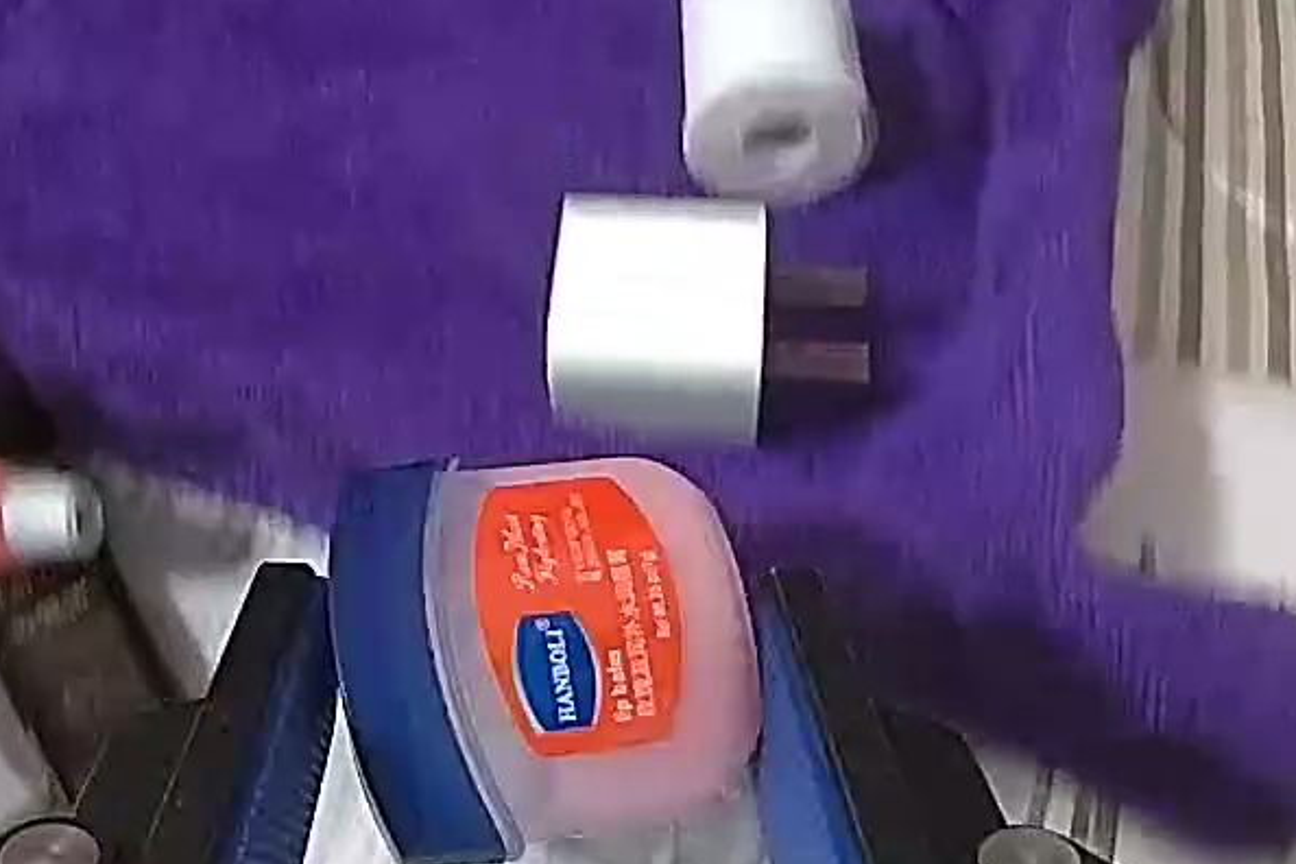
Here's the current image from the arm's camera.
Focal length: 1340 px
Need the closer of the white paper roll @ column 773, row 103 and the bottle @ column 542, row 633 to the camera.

the bottle

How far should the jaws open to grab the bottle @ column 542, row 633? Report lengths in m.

0.035 meters

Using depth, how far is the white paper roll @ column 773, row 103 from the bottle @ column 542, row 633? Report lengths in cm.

11.3 centimeters

